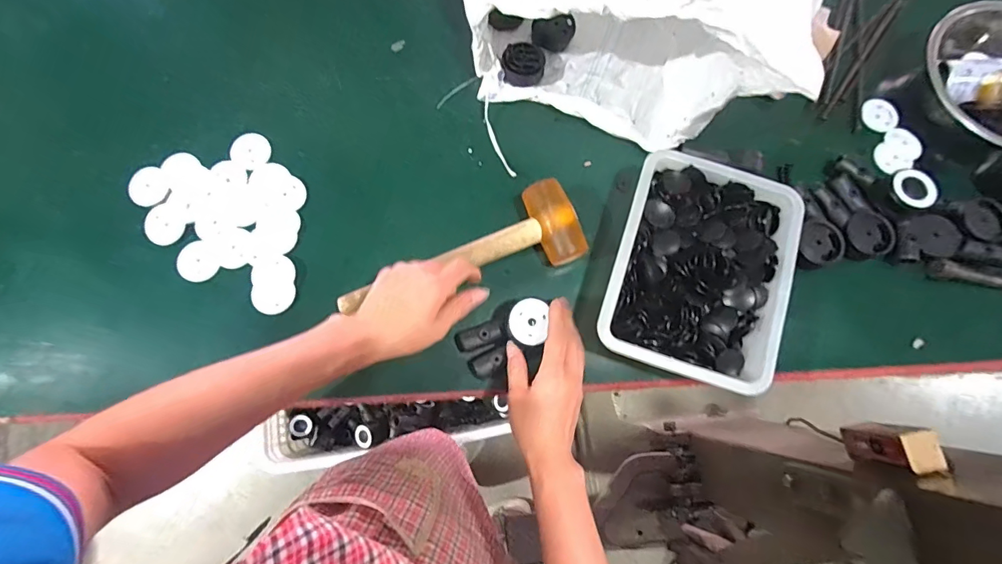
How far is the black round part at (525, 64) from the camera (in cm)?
57.6
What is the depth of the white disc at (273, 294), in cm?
51.0
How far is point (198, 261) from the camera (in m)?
0.519
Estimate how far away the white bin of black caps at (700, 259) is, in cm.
49.8
